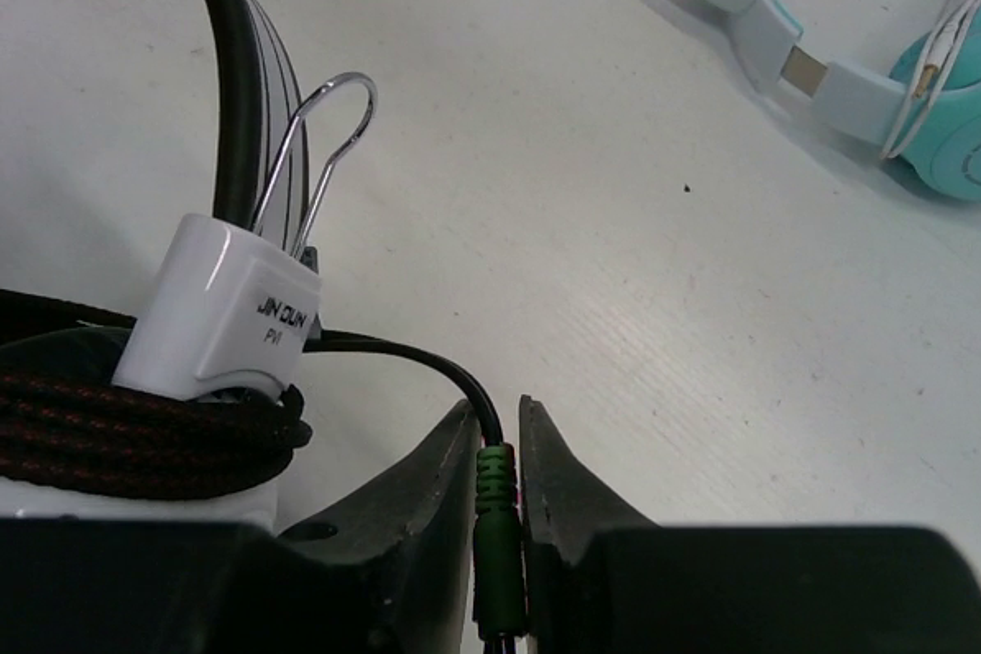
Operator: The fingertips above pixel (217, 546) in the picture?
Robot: yes
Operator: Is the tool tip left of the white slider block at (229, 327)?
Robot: no
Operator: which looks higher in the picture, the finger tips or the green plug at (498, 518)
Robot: the finger tips
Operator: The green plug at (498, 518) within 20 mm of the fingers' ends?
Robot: no
